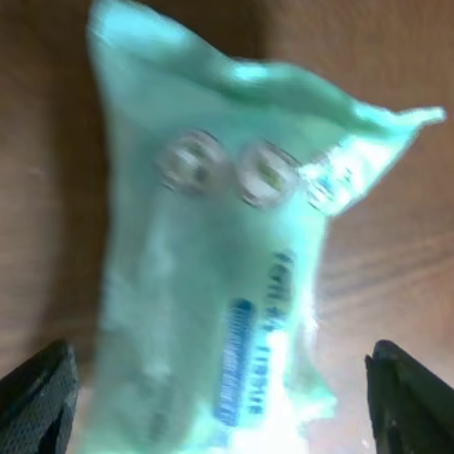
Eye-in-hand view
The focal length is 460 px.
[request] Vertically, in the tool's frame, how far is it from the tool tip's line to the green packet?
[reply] Up 3.9 centimeters.
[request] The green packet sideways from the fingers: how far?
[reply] Right 0.7 centimeters.
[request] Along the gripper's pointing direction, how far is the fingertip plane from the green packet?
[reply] 2.3 centimeters.
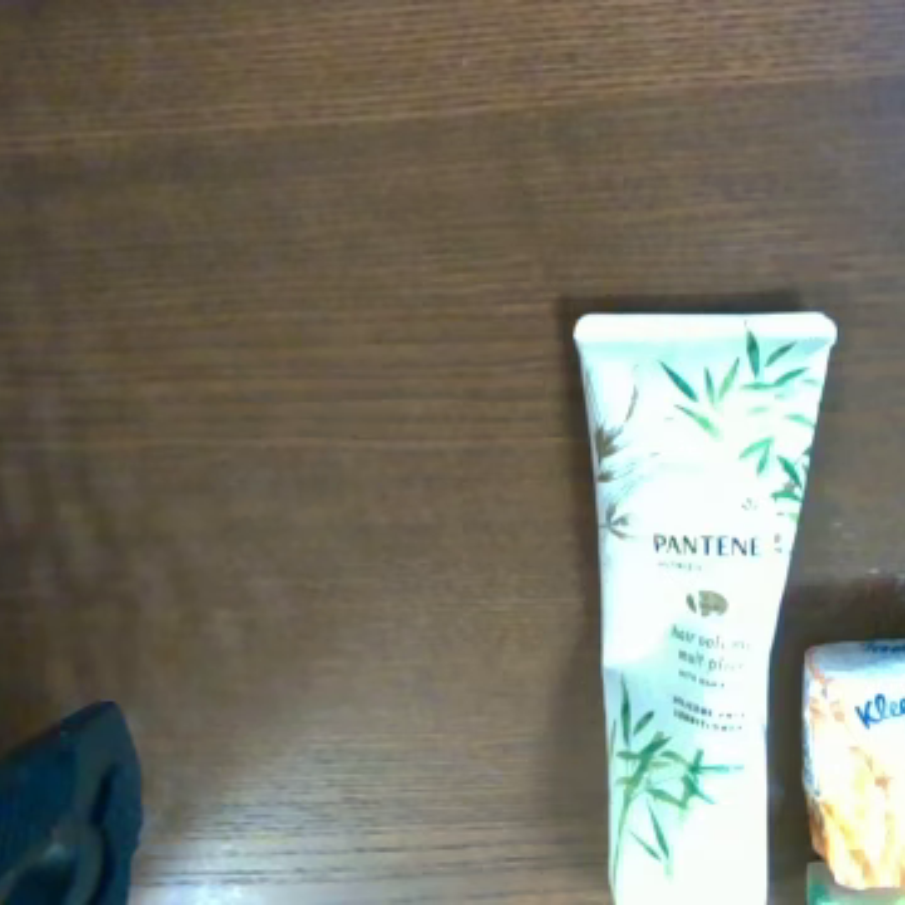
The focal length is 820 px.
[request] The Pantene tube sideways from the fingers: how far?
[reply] Right 4.6 centimeters.
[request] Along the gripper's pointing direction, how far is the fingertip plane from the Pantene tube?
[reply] 15.4 centimeters.
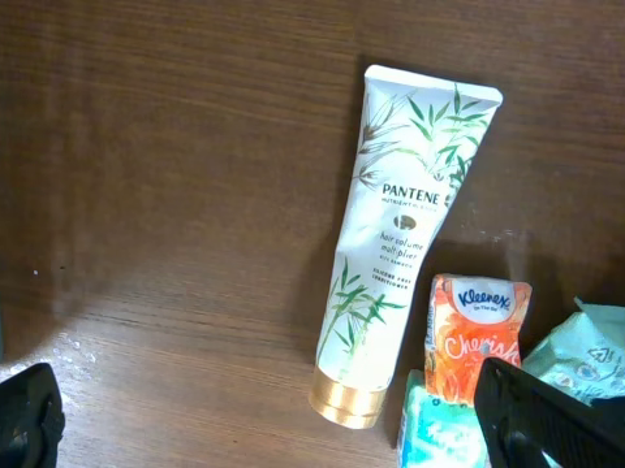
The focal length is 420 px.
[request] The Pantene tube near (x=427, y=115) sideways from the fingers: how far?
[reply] Right 8.7 centimeters.
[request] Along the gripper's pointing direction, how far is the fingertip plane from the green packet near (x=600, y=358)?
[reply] 12.1 centimeters.
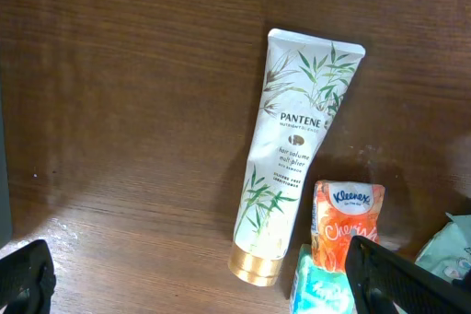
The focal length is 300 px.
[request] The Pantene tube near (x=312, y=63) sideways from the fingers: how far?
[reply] Right 8.7 centimeters.
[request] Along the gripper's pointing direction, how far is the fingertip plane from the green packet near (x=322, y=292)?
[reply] 11.7 centimeters.
